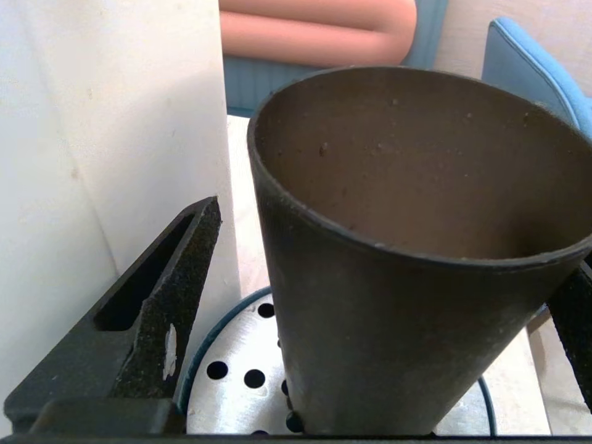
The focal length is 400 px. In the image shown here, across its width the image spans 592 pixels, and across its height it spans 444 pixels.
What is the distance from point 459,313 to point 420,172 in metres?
0.070

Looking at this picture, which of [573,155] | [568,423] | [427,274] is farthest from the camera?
[568,423]

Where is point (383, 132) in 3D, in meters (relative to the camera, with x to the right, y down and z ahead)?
(0.027, -0.028, 0.124)

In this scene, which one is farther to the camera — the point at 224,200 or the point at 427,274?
the point at 224,200

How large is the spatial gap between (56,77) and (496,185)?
110mm

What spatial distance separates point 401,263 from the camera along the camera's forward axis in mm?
61

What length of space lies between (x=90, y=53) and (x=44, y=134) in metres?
0.019

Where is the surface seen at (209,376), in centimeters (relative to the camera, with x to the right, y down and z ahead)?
(-3.5, 6.4, 16.8)

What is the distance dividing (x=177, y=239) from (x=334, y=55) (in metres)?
0.919

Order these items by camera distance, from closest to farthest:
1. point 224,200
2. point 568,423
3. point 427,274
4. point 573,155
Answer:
point 427,274
point 573,155
point 224,200
point 568,423

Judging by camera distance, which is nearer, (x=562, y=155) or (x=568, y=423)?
(x=562, y=155)

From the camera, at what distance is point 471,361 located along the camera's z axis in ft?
0.273

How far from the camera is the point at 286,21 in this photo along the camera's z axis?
91.3 cm

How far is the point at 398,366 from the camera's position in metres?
0.082

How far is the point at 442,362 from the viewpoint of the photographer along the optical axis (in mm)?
80

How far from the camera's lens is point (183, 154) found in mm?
128

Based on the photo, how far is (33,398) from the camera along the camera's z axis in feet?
0.211

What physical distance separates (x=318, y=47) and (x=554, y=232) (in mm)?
918

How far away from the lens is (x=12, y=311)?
87 mm

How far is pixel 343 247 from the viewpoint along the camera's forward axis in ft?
0.211

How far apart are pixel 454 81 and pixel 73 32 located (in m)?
0.092

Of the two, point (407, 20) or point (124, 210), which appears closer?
point (124, 210)

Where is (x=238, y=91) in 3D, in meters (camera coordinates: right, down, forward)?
(-0.154, -0.354, 1.115)
